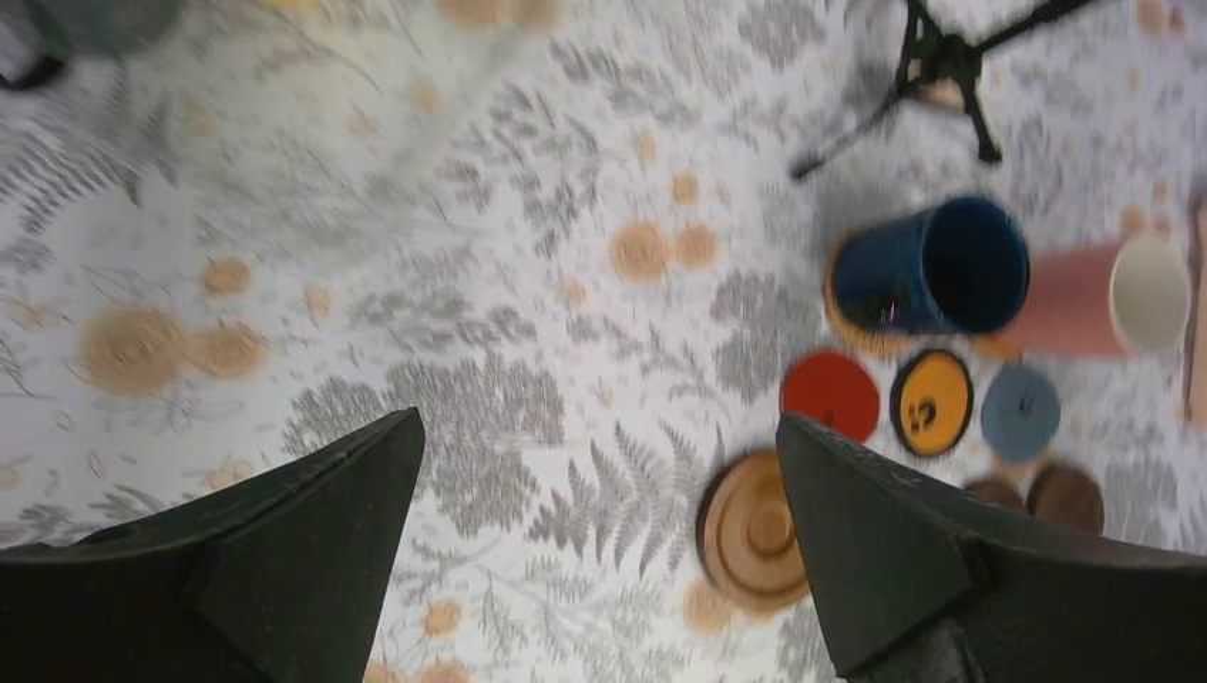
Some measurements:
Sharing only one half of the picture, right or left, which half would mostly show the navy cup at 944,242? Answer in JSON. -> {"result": "right"}
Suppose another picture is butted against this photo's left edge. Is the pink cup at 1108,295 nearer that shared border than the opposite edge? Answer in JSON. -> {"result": "no"}
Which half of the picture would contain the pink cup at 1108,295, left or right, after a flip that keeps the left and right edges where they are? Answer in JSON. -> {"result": "right"}
